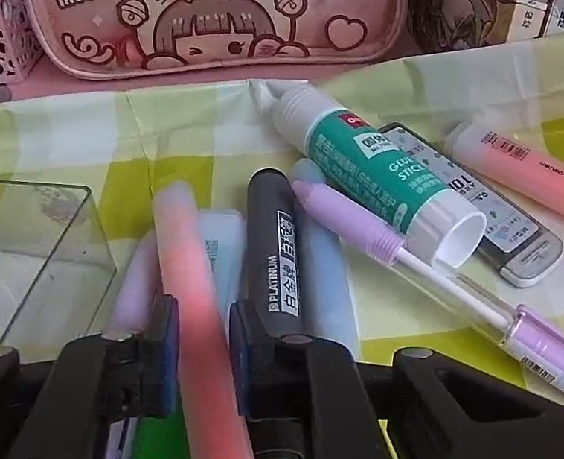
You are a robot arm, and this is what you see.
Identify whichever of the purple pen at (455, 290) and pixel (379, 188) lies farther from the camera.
pixel (379, 188)
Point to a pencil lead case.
(491, 223)
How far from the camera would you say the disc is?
not found
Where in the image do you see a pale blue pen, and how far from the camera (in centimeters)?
(324, 268), 19.9 cm
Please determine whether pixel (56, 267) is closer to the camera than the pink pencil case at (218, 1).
yes
